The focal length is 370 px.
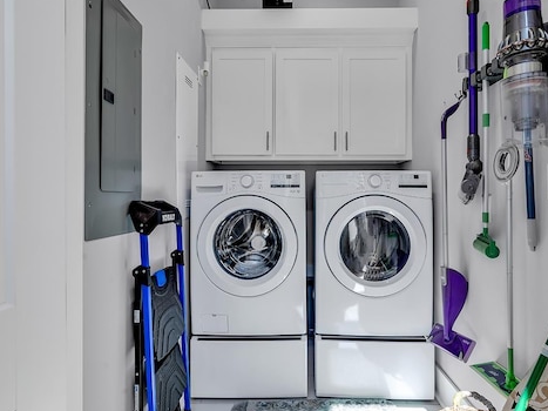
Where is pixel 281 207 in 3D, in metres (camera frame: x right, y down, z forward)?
(0.04, 0.01, 2.08)

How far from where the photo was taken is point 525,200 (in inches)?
51.1

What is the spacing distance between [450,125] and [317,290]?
1179 millimetres

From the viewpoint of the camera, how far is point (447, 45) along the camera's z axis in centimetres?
195

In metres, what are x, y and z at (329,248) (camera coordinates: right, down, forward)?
(0.31, 0.24, 2.07)

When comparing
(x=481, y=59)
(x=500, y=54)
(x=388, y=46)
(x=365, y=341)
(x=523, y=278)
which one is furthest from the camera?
(x=388, y=46)

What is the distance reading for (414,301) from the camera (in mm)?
2037

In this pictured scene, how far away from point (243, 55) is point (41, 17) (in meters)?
2.13

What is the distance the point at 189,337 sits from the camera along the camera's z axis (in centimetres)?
220

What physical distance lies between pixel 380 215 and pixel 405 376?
0.90 meters

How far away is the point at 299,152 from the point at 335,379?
1.48 metres

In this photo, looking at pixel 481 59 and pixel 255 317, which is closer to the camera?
pixel 481 59

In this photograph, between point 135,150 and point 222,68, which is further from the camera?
point 222,68

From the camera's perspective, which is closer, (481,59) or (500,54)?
(500,54)

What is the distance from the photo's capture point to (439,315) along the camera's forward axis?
2.08m

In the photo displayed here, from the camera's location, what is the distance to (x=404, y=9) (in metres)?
2.44

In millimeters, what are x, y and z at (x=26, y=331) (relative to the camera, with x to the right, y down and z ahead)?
(-381, 194, 593)

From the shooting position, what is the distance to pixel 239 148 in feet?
8.70

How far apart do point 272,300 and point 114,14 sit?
5.02 feet

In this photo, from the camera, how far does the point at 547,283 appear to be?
1192mm

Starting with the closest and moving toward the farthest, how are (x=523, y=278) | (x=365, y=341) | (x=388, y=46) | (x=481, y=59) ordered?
(x=523, y=278) < (x=481, y=59) < (x=365, y=341) < (x=388, y=46)

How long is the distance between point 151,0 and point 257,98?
1.12 metres

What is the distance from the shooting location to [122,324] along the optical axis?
1338mm
